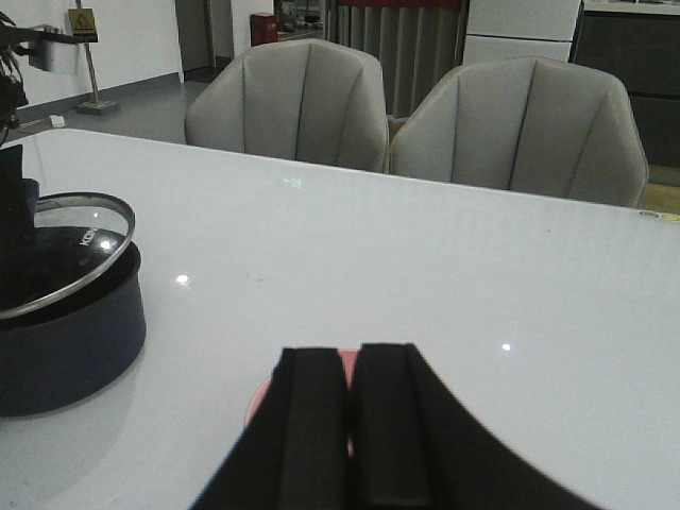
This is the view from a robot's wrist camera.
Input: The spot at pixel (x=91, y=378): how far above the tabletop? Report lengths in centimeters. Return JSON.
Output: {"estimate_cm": 2.4}
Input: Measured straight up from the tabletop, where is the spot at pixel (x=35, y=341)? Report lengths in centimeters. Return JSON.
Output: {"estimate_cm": 7.9}
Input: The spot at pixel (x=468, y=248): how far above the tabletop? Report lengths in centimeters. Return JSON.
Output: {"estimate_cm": 0.0}
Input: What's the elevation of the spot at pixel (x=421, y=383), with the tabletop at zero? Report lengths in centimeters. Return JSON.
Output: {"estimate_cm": 24.4}
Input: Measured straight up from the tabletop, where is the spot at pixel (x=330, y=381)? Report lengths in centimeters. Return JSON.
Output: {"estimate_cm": 24.3}
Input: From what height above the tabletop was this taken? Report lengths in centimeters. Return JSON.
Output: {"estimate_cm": 31.2}
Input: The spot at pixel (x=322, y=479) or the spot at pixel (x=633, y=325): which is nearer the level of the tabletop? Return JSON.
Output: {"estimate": "spot at pixel (x=633, y=325)"}
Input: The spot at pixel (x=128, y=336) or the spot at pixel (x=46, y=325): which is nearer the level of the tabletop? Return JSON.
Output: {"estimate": "spot at pixel (x=128, y=336)"}
